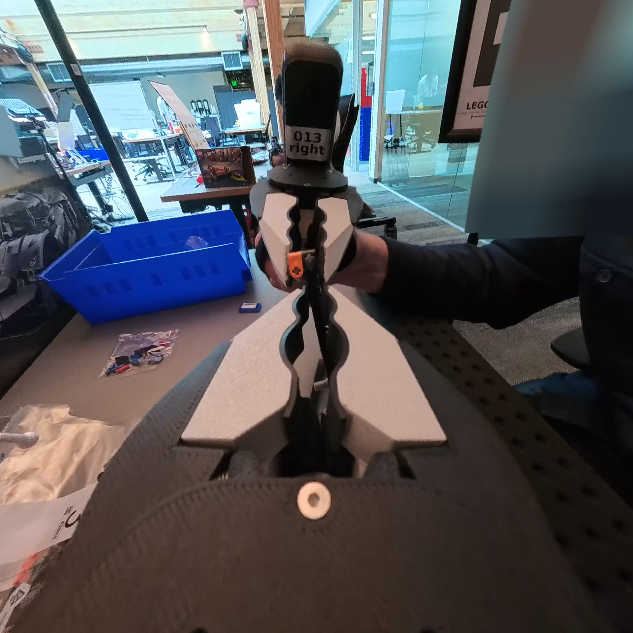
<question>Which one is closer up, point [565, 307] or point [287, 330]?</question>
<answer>Point [287, 330]</answer>
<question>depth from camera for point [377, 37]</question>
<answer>~3.17 m</answer>
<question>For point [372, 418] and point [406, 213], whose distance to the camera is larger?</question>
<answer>Point [406, 213]</answer>
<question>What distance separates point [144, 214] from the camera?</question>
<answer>~1.35 m</answer>
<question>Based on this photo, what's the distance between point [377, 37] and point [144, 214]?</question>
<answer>~3.71 m</answer>
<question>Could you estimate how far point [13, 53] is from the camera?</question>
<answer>~4.18 m</answer>
